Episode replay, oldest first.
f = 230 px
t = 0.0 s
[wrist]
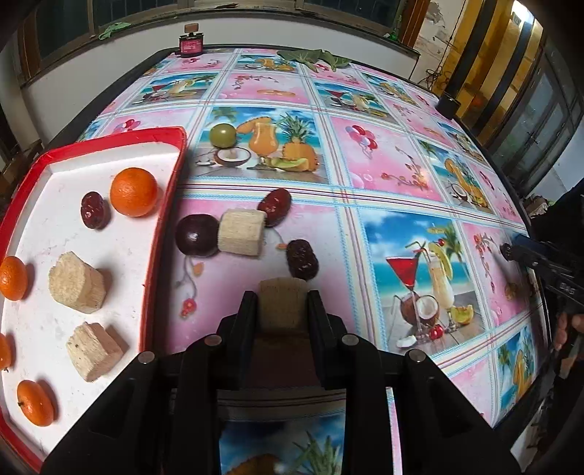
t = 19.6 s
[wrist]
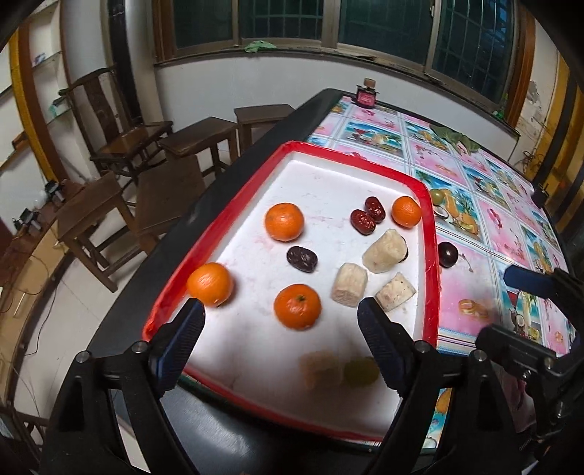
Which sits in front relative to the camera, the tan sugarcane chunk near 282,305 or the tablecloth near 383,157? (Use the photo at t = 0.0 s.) The tan sugarcane chunk
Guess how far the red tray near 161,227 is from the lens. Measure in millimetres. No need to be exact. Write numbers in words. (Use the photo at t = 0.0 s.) One hundred sixteen millimetres
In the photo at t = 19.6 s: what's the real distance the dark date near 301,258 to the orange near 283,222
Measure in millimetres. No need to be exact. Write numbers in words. Thirty-six millimetres
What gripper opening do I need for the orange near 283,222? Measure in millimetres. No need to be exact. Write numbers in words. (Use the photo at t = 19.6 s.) Thirty-seven millimetres
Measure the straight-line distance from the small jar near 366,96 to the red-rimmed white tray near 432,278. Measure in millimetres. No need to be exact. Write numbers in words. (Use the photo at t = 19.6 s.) Five hundred fifty-nine millimetres
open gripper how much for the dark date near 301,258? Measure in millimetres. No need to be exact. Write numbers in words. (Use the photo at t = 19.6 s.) Twenty millimetres
